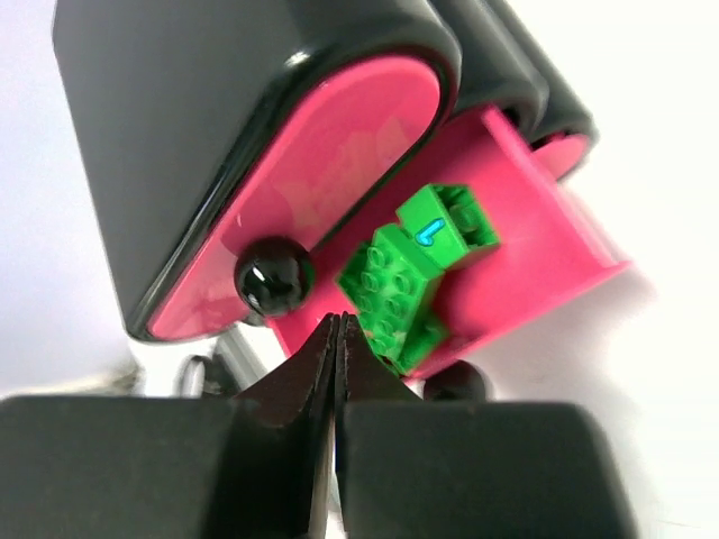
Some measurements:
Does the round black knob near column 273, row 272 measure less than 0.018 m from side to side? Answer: no
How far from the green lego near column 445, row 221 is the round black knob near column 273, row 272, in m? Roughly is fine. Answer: Best guess: 0.07 m.
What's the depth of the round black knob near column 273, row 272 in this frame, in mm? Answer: Maybe 157 mm.
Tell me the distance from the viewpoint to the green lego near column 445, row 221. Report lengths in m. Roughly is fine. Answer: 0.17 m from the camera.
